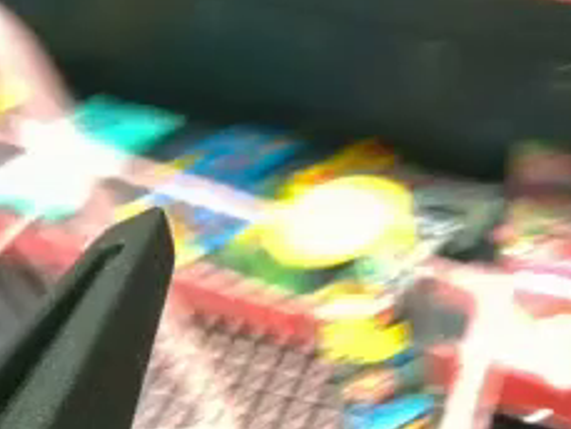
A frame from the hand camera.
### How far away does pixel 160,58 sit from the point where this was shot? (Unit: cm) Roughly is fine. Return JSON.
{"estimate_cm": 113}

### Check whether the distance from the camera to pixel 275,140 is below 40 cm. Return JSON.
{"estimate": false}

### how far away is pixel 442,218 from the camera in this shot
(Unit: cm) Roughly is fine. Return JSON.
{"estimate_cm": 89}

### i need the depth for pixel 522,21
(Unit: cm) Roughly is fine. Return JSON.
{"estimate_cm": 84}

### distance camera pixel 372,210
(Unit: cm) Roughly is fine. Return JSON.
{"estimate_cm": 47}

